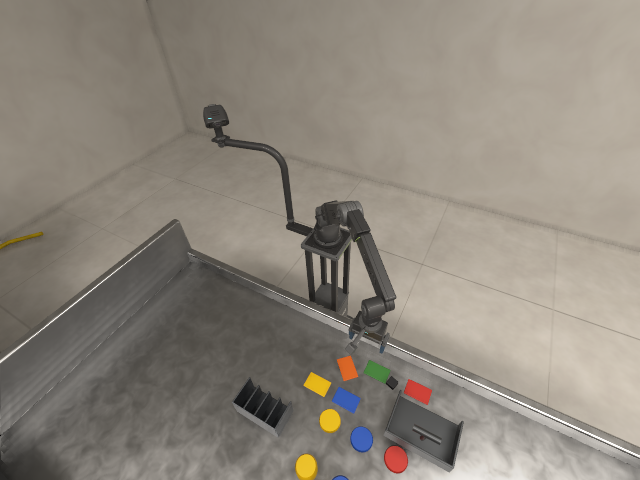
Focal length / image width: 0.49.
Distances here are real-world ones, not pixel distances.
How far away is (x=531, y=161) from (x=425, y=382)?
2153 millimetres

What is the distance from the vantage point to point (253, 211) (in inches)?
122.13

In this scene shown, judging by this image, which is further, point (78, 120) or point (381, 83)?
point (78, 120)

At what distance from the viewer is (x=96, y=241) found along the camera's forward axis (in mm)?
2875

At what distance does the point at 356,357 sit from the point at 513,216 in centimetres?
234.3

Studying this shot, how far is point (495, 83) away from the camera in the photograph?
2.342 metres

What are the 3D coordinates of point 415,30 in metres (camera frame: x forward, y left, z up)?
(2.375, -0.694, 1.522)

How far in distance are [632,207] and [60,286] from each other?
435.3 cm

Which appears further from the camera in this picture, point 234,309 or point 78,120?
point 78,120

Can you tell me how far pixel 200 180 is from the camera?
3.509 meters

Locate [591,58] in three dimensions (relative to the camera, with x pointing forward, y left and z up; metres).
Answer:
(2.017, -1.675, 1.120)

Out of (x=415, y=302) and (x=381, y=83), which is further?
(x=381, y=83)

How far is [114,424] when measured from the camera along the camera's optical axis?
45.68 inches

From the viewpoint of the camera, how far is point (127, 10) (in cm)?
323.8

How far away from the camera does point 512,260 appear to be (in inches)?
100.86

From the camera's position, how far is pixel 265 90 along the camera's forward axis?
131.64 inches

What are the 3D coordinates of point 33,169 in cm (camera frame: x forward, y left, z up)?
(297.2, 260.4, 64.1)

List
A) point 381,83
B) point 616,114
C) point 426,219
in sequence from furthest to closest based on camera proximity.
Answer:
point 426,219 → point 381,83 → point 616,114

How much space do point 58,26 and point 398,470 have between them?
3.988 m

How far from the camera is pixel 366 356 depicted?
131.0 centimetres

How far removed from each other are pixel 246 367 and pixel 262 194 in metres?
2.236

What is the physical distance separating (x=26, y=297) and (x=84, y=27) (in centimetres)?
241.9

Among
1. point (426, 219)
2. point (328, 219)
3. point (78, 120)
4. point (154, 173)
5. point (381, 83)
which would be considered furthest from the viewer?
point (154, 173)
